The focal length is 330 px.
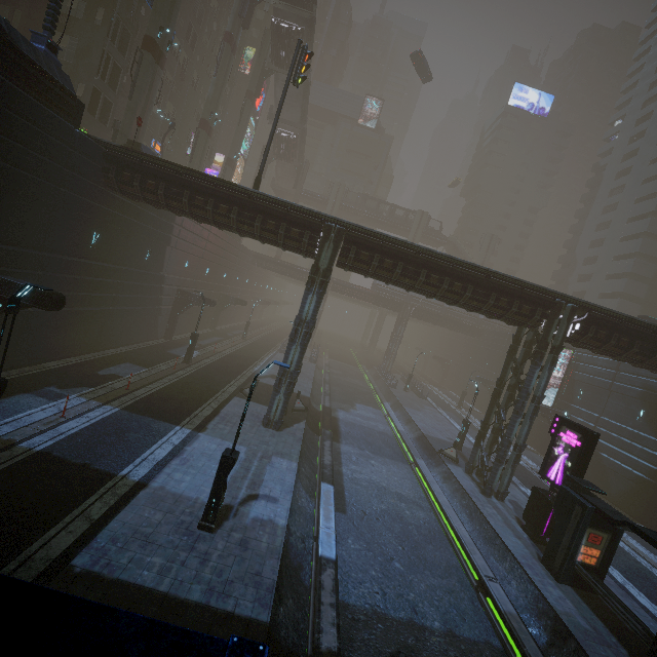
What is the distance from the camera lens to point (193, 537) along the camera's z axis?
9.77 m

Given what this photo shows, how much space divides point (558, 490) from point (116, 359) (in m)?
25.8

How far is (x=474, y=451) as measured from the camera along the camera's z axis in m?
21.7

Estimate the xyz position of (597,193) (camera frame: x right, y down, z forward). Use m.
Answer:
(47.99, -24.04, 58.50)

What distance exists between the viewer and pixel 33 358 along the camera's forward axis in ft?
56.5

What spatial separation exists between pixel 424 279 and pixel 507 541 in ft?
43.3

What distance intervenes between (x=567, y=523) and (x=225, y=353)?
2827cm

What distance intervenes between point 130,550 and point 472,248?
83031 mm

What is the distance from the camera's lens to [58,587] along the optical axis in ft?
23.9

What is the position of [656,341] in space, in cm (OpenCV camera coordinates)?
(1797, 70, 1800)

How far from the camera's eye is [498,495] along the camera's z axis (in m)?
19.2

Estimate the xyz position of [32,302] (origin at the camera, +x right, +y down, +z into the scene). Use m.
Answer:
(-11.28, -1.00, 12.52)

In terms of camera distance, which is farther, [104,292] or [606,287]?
[606,287]

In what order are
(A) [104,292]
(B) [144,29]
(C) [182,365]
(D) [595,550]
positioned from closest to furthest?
(D) [595,550]
(A) [104,292]
(C) [182,365]
(B) [144,29]

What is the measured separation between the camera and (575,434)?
51.4 feet

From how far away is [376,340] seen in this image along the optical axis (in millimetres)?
73750

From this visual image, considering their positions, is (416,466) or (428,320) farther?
(428,320)

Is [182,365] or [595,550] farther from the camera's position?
[182,365]

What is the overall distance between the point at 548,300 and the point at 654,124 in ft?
195

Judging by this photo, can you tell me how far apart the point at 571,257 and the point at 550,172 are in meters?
29.4

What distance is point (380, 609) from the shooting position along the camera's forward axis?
10711mm

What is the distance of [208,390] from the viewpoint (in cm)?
2161

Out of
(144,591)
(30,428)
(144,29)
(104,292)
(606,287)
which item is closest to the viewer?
(144,591)
